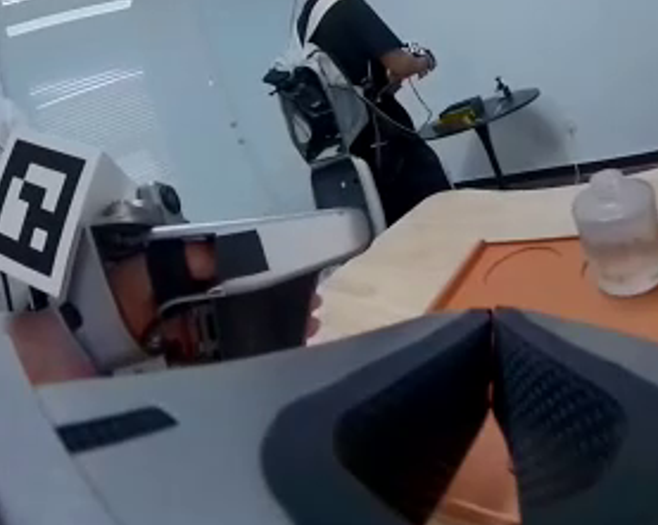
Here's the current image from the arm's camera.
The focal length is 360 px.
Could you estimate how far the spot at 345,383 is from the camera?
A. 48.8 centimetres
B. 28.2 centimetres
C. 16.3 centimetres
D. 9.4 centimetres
D
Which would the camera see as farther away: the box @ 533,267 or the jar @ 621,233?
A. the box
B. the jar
A
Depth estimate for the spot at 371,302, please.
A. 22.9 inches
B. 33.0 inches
A
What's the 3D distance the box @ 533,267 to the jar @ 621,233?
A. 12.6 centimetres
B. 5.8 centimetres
A
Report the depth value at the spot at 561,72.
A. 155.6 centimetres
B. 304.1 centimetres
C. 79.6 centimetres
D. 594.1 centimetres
A
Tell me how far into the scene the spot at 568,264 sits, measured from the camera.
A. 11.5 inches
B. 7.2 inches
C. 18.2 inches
A
